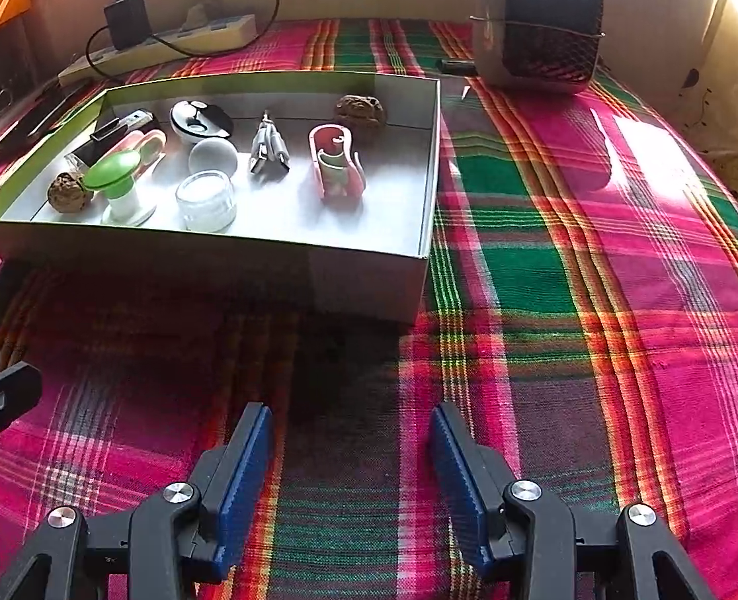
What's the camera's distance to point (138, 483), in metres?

Close to 0.109 metres.

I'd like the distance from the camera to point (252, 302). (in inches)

Around 6.0 inches.

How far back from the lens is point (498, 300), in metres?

Somewhere near 0.157 metres.

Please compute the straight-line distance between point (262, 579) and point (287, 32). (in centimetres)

Around 51.3 centimetres.

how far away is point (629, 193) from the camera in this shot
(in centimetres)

Its depth is about 21.3 centimetres.

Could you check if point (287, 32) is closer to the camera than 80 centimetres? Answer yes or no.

yes

